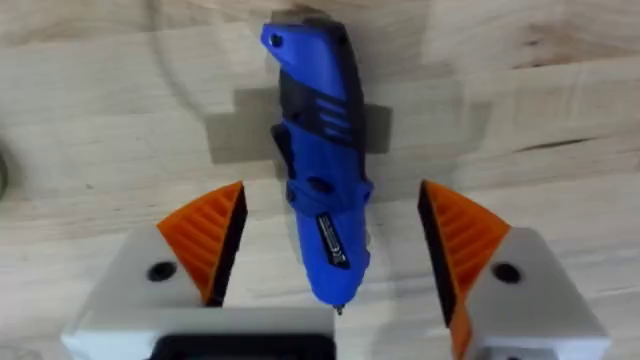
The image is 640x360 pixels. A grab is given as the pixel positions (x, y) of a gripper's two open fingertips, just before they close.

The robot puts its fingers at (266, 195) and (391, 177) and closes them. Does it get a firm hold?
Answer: Yes

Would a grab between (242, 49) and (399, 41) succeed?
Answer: No

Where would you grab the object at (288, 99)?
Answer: [[270, 188], [385, 167]]

